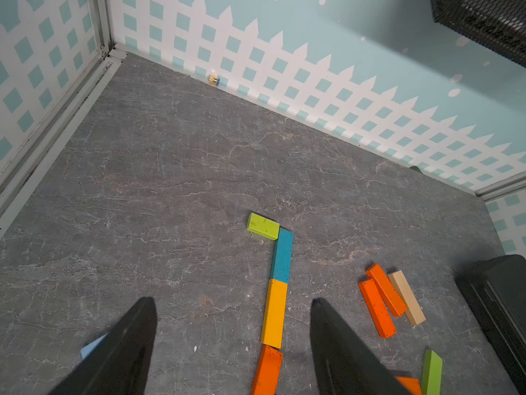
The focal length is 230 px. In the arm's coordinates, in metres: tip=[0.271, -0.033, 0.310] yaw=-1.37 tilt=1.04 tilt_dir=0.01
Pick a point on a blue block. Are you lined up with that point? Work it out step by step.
Blue block: at (280, 268)
Going straight down, the gripper lands at: (169, 324)
Offset right in the image: about 0.181 m
Offset up in the image: about 0.077 m
Image right, in the arm's axes = (cos(yaw), sin(yaw)) = (cos(-1.37), sin(-1.37)) = (0.199, -0.980)
Image up, in the arm's axes = (-sin(yaw), cos(yaw)) = (0.980, 0.199)
Move = offset right * image right + offset up * image up = 0.181 * (0.199, -0.980) + 0.077 * (0.980, 0.199) = (0.111, -0.162) m
Target = tip + move = (0.271, -0.033) + (0.111, -0.162) = (0.382, -0.195) m
Length of the move = sqrt(0.111^2 + (-0.162)^2) = 0.196 m
Lined up (within 0.02 m)? 0.196 >= 0.02, so no
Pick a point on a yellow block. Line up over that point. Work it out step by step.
Yellow block: at (275, 302)
Going straight down, the gripper lands at: (169, 324)
Offset right in the image: about 0.167 m
Offset up in the image: about 0.027 m
Image right, in the arm's axes = (cos(yaw), sin(yaw)) = (cos(-1.37), sin(-1.37)) = (0.199, -0.980)
Image up, in the arm's axes = (-sin(yaw), cos(yaw)) = (0.980, 0.199)
Move = offset right * image right + offset up * image up = 0.167 * (0.199, -0.980) + 0.027 * (0.980, 0.199) = (0.060, -0.158) m
Target = tip + move = (0.271, -0.033) + (0.060, -0.158) = (0.331, -0.191) m
Length of the move = sqrt(0.060^2 + (-0.158)^2) = 0.169 m
Lined up already (within 0.02 m)? 0.169 >= 0.02, so no
